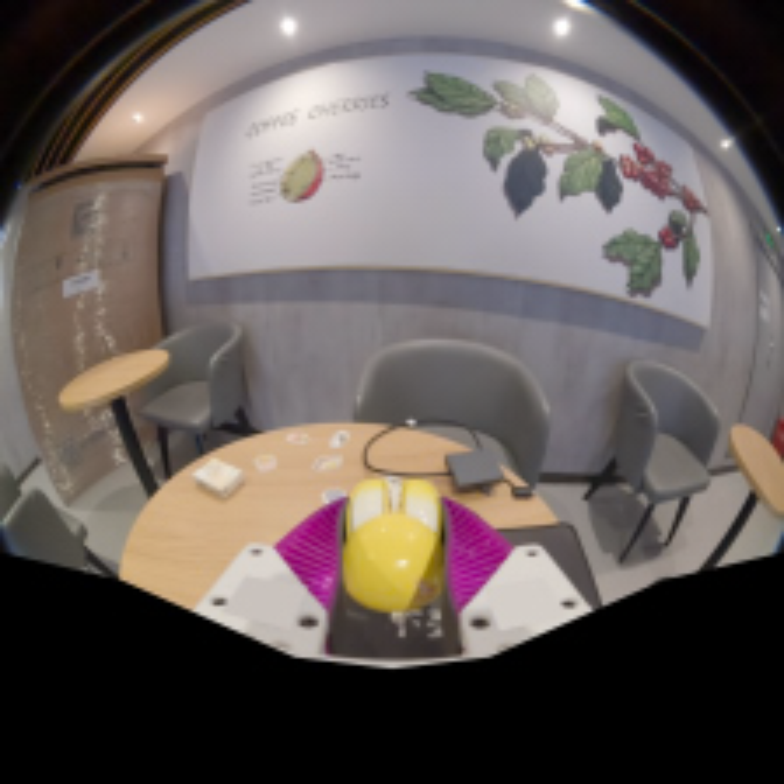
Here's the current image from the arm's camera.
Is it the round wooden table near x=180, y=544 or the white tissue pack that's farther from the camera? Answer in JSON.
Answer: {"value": "white tissue pack"}
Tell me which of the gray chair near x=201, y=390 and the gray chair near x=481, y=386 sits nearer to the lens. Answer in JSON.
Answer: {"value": "gray chair near x=481, y=386"}
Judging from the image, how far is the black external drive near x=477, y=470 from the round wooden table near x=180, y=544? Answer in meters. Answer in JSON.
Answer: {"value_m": 0.388}
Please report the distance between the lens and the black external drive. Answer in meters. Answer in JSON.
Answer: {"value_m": 0.377}
